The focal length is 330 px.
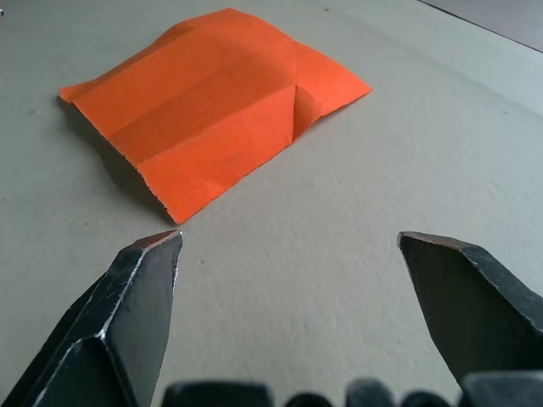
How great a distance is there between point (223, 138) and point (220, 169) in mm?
17

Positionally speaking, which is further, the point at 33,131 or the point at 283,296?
the point at 33,131

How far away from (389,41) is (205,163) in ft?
0.497

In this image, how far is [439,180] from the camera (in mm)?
162

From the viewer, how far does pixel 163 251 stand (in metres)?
0.089

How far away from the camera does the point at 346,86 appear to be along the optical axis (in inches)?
7.66

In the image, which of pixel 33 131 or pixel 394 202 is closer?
pixel 394 202

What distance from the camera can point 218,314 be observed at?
13.3cm

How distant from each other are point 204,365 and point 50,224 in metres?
0.106

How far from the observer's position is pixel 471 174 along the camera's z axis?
0.163 m

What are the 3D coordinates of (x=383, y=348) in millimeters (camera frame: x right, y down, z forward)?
(42, 55, 123)

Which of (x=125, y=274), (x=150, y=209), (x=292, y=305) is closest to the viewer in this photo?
(x=125, y=274)

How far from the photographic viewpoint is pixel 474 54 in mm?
204

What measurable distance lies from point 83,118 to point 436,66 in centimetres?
22.0

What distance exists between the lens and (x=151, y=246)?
82mm

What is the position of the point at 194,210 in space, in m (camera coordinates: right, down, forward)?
(-0.038, 0.004, 0.162)

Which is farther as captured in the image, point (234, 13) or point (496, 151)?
point (234, 13)

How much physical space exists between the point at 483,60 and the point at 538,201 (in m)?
0.099

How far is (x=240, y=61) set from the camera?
0.668 ft

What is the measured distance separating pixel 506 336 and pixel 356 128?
13.7cm

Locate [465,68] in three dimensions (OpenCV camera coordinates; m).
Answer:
(0.118, -0.081, 0.199)

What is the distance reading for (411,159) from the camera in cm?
16.9

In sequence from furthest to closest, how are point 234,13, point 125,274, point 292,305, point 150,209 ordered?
1. point 234,13
2. point 150,209
3. point 292,305
4. point 125,274
